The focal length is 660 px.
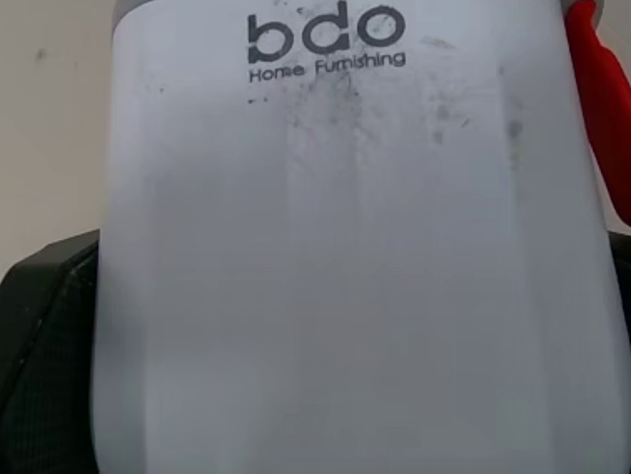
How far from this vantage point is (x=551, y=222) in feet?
0.234

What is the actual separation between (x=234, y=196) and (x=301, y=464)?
2.9 cm

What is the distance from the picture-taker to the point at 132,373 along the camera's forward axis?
71 mm

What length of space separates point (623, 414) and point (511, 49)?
4.1 centimetres

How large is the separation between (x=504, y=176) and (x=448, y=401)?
0.025 meters

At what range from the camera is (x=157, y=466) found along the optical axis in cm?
6.8

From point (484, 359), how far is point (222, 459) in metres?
0.028

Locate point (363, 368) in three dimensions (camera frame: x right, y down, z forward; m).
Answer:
(0.005, 0.013, 0.068)

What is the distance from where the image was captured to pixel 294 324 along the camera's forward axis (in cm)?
6.9

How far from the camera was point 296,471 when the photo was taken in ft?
0.219

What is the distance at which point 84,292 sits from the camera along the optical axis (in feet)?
0.260

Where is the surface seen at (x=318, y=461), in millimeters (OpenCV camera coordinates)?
(0, 22, 67)

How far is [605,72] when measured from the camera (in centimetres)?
8.8

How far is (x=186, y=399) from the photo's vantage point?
69 mm

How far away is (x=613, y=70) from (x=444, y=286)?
4.2cm

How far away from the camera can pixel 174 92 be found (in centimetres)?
7.9

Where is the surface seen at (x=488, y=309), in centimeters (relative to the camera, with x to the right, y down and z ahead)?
(1.7, 0.7, 6.8)
